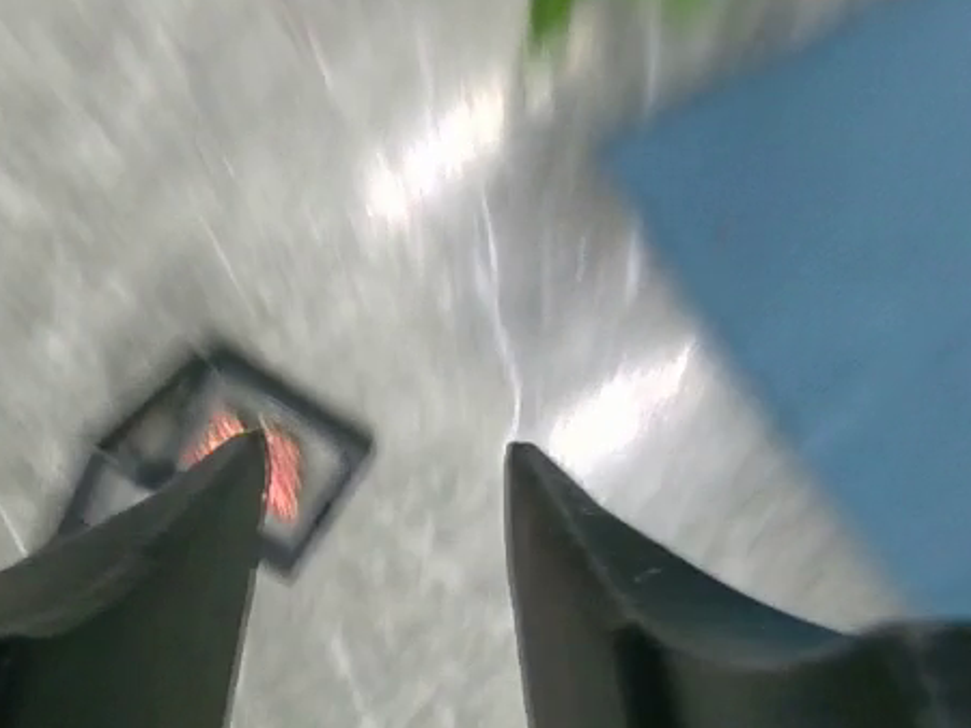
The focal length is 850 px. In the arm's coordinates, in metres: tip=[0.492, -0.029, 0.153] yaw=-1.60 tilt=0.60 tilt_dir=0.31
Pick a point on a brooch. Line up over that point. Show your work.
Brooch: pixel (283, 472)
Going straight down, the gripper lands at: (495, 283)
Offset right in the picture ≈ -0.078 m
Offset up in the picture ≈ -0.078 m
Picture right, in the arm's axes = (cos(yaw), sin(yaw)) = (cos(-1.60), sin(-1.60)) = (-0.029, -1.000)
Picture up, in the arm's axes = (-sin(yaw), cos(yaw)) = (1.000, -0.029)
Move = offset right × picture right + offset up × picture up = -0.078 × (-0.029, -1.000) + (-0.078) × (1.000, -0.029) = (-0.076, 0.080) m
New position = tip + move = (0.492, -0.029) + (-0.076, 0.080) = (0.416, 0.051) m
Length of the move = √((-0.076)² + 0.080²) = 0.110 m
Lined up before moving (within 0.02 m)? 0.110 ≥ 0.02, so no
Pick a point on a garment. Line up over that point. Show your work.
Garment: pixel (894, 266)
Going straight down, the gripper lands at: (495, 283)
Offset right in the picture ≈ 0.117 m
Offset up in the picture ≈ 0.013 m
Picture right, in the arm's axes = (cos(yaw), sin(yaw)) = (cos(-1.60), sin(-1.60)) = (-0.029, -1.000)
Picture up, in the arm's axes = (-sin(yaw), cos(yaw)) = (1.000, -0.029)
Move = offset right × picture right + offset up × picture up = 0.117 × (-0.029, -1.000) + 0.013 × (1.000, -0.029) = (0.010, -0.117) m
New position = tip + move = (0.492, -0.029) + (0.010, -0.117) = (0.502, -0.146) m
Length of the move = √(0.010² + (-0.117)²) = 0.117 m
Lined up before moving (within 0.02 m)? 0.117 ≥ 0.02, so no
